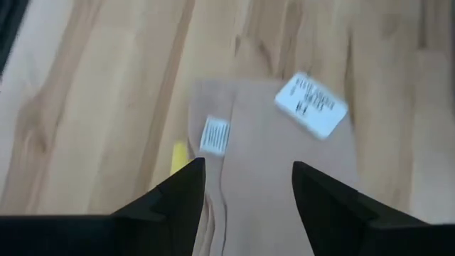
<question>In the camera's frame, what displacement brings the towel at (284, 171) to where the white tag at (311, 105) is? Give left/right, up/down and forward/back.
Options: 2.4 centimeters right / 4.9 centimeters down / 1.2 centimeters forward | 2.4 centimeters left / 4.9 centimeters down / 1.2 centimeters forward | 2.4 centimeters left / 4.9 centimeters up / 1.2 centimeters forward | 2.4 centimeters right / 4.9 centimeters up / 1.2 centimeters forward</question>
<answer>2.4 centimeters right / 4.9 centimeters up / 1.2 centimeters forward</answer>
<question>Is the measured width of the white tag below 2 centimeters?
Options: No | Yes</question>
<answer>No</answer>
